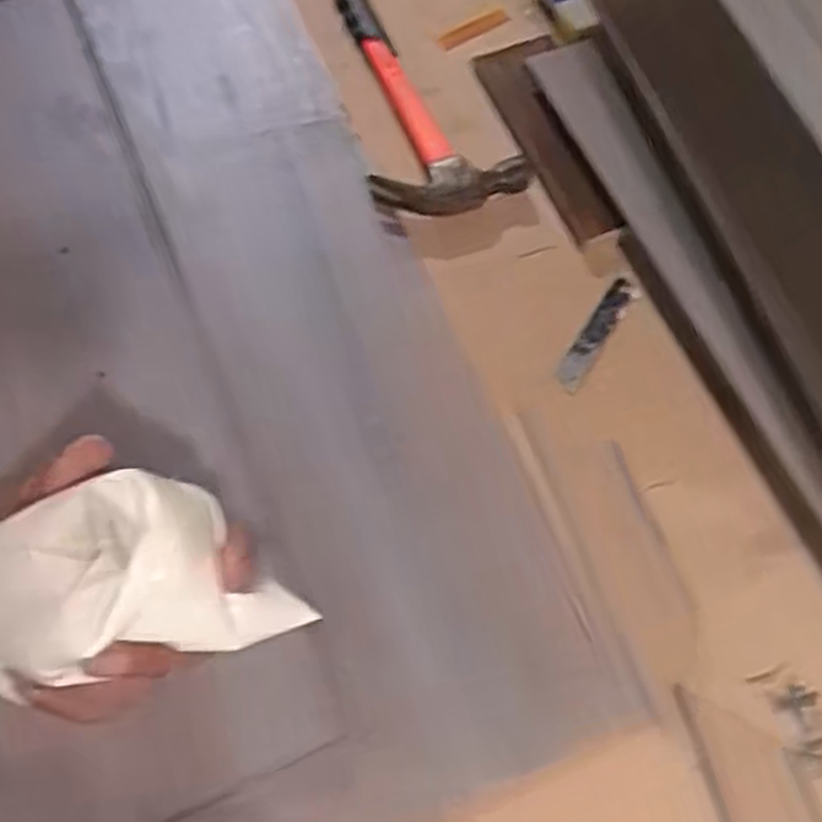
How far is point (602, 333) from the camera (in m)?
0.56
